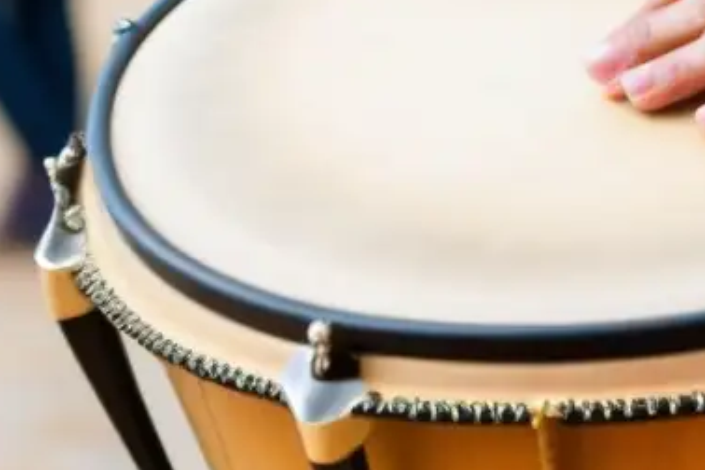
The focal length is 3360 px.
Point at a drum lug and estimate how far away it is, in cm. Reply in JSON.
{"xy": [325, 398], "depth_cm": 135.3}
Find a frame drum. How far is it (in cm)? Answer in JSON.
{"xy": [614, 370], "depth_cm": 133.2}
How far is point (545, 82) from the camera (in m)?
1.51
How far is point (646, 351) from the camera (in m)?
1.33
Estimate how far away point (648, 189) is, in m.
1.42
